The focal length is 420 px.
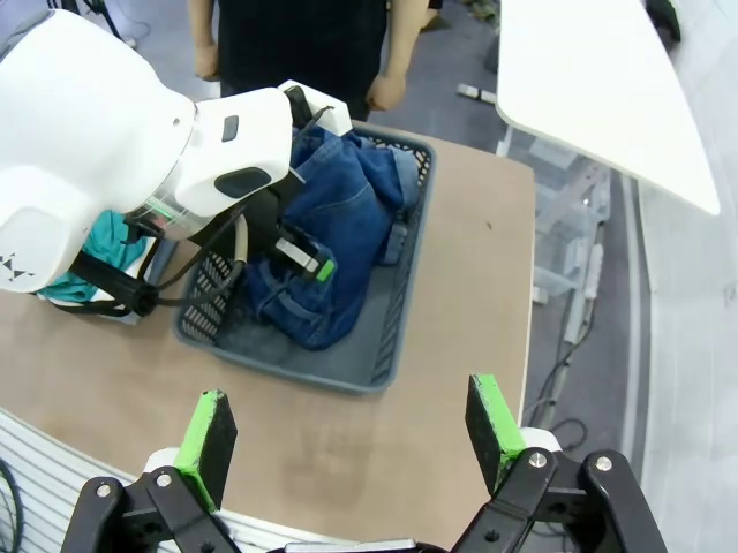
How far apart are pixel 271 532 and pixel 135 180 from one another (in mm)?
410

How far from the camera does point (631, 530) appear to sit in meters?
0.068

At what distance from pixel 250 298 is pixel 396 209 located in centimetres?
20.8

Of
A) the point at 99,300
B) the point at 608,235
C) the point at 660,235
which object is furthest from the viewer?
the point at 608,235

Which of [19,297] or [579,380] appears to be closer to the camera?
[19,297]

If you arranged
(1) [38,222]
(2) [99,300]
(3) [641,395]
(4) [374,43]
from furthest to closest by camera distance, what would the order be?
(3) [641,395], (4) [374,43], (2) [99,300], (1) [38,222]

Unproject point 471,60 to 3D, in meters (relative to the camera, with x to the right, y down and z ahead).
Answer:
(0.565, -1.240, 2.040)

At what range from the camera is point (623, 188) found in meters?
1.859

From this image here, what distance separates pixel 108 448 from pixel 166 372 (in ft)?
0.432

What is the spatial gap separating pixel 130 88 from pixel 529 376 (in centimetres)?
154.9

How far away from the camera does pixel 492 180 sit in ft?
2.087

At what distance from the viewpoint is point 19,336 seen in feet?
1.525

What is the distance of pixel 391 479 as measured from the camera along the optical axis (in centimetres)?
46.3

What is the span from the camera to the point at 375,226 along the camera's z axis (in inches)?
18.69

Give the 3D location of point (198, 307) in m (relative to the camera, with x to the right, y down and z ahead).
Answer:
(-0.183, 0.023, 0.429)

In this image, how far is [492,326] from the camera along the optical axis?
0.546 m

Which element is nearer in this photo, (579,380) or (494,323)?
(494,323)

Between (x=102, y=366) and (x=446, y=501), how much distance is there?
472 millimetres

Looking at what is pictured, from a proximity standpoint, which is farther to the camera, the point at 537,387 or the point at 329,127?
the point at 537,387

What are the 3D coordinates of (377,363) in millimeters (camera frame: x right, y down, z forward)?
(11, 90, 484)

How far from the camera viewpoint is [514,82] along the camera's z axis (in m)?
0.756

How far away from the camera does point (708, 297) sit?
3.880 feet

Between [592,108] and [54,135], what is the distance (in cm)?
93.2
